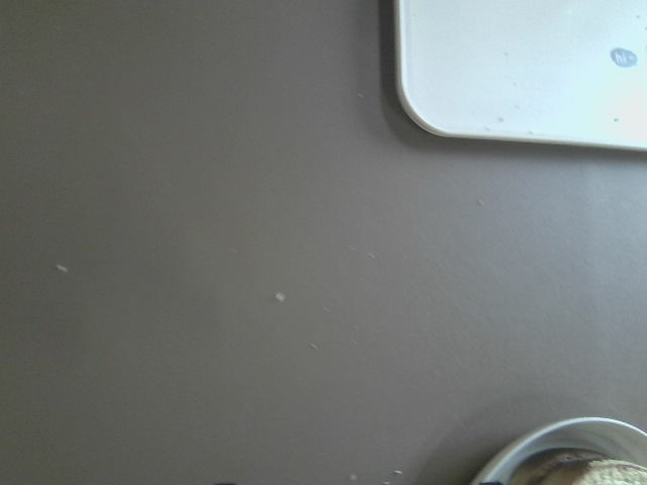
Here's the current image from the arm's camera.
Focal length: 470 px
camera depth of point (41, 368) (centimetres): 22.8
nearer item, point (143, 300) vs point (551, 379): point (143, 300)
true distance point (116, 57) to point (606, 444) (centimetres): 37.8
camera distance point (565, 86) minus point (472, 384) (centimetres): 5.0
point (606, 444) distance to camera (centimetres): 30.3
camera-to-point (116, 57) distance (centimetres): 25.5
point-to-point distance point (565, 86)–point (472, 384) (centimetres): 22.7
